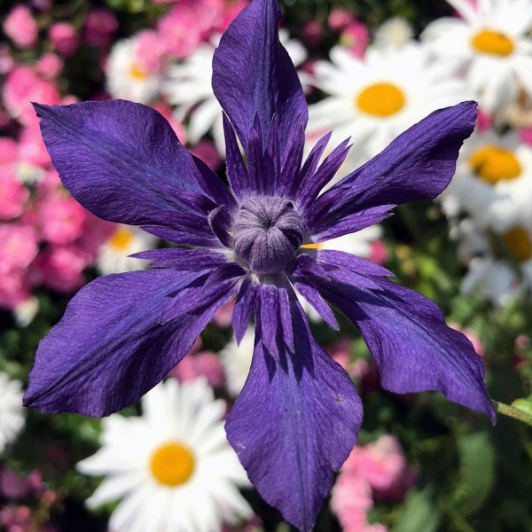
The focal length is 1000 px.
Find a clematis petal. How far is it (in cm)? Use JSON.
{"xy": [294, 420], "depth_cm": 24.3}
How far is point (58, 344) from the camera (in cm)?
24.1
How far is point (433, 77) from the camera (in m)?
0.417
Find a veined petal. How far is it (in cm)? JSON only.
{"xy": [113, 344], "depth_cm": 24.4}
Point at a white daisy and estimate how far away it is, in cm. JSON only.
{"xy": [379, 94], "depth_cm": 41.7}
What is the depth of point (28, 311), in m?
0.497
